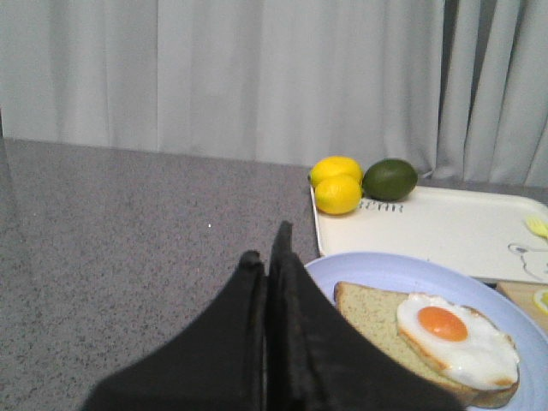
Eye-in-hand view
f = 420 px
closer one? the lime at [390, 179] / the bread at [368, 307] The bread, by the look of it.
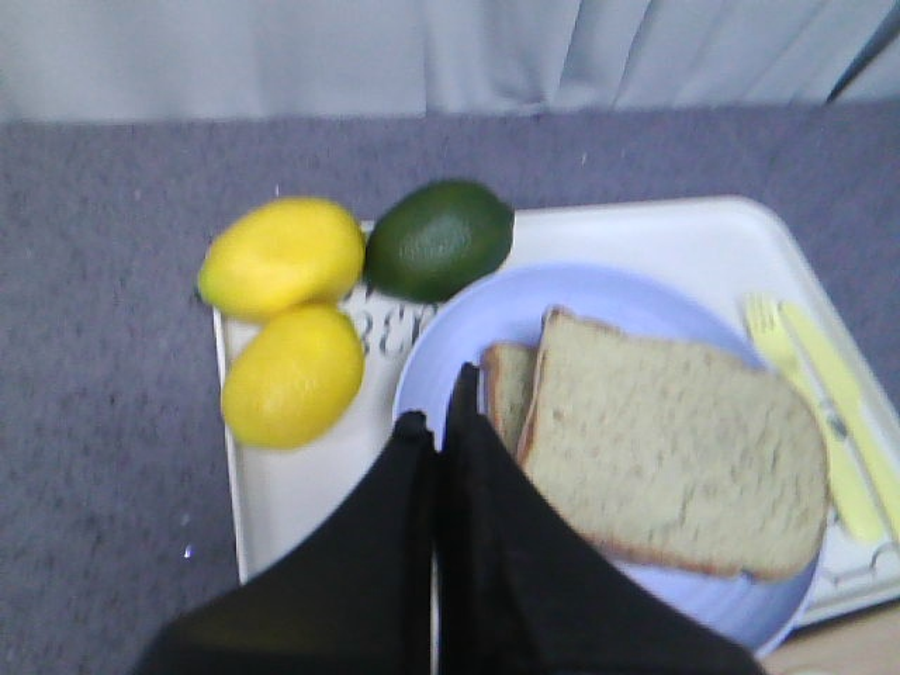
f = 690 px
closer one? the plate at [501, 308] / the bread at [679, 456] The bread, by the look of it.
